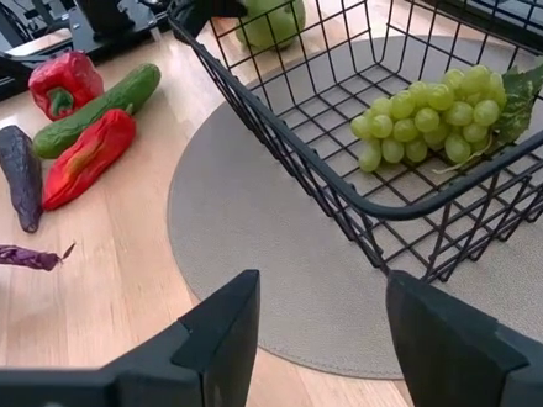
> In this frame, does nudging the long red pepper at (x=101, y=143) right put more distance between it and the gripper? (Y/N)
N
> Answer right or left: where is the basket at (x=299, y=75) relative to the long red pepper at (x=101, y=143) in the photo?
Right
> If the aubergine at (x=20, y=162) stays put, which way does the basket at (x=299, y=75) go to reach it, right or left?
Left
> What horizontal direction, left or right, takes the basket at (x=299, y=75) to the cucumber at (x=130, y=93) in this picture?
Left
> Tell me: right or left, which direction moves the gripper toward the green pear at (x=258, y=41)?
Left
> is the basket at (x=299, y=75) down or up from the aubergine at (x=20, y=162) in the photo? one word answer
Up
